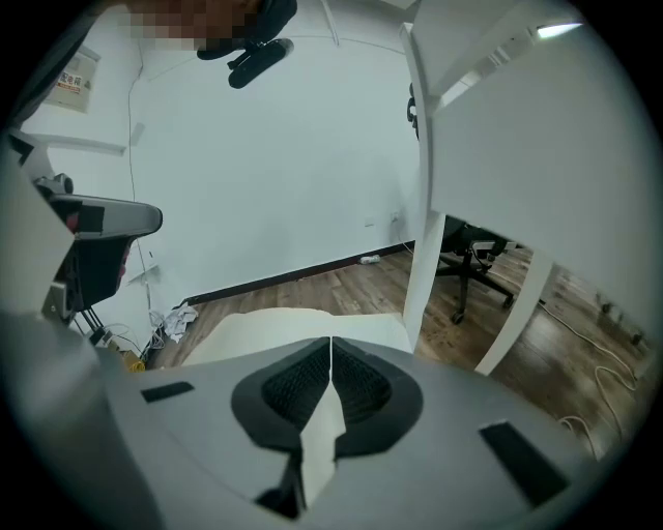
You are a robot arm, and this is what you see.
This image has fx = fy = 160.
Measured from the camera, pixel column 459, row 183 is 93 mm away.
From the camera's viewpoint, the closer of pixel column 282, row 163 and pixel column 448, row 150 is pixel column 448, row 150.
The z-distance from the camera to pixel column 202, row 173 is 785 mm.
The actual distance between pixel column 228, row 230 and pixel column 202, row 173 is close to 443 mm.
